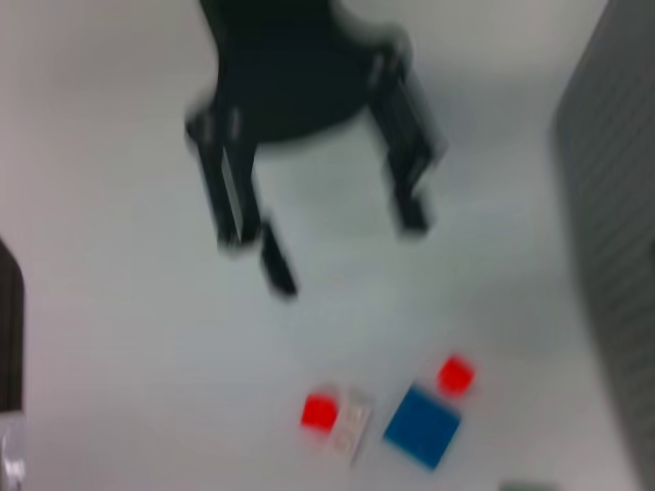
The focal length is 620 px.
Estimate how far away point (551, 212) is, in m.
0.375
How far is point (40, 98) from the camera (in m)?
0.406
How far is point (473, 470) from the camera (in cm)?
33.0
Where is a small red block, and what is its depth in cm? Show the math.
Position in the image: (455, 375)
Endpoints: (444, 393), (466, 361)
Size in the image = √((466 − 444)² + (393 − 361)²) = 39 px
Physical size ≈ 2.2 cm
Depth = focal length × physical size / size in the image = 620 × 2.2 / 39 = 35.0 cm
